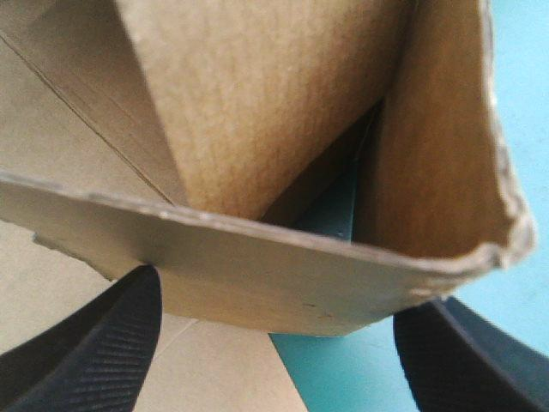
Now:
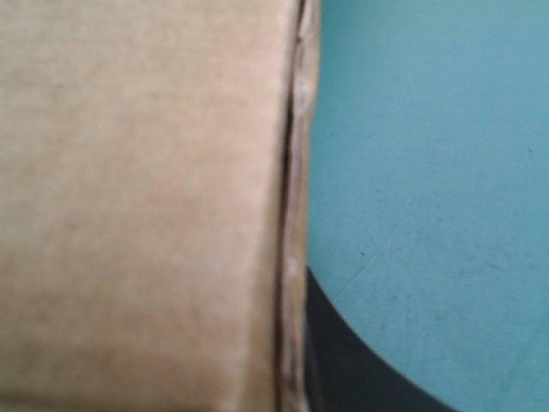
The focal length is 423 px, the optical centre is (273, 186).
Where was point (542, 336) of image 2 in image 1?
out of view
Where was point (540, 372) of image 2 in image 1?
out of view
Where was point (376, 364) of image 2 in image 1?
on the gripper
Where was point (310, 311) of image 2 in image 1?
on the gripper
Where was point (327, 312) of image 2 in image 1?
on the gripper
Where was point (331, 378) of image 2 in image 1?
on the gripper
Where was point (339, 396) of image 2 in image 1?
on the gripper
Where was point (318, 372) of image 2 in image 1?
on the gripper
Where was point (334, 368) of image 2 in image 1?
on the gripper
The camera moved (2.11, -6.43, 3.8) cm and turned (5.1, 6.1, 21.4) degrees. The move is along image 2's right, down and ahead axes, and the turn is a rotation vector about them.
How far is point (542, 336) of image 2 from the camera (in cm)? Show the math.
In image 1: out of view, so can't triangulate
Estimated depth: about 20.4 cm
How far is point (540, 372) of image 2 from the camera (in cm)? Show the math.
In image 1: out of view, so can't triangulate
Estimated depth: about 19.8 cm
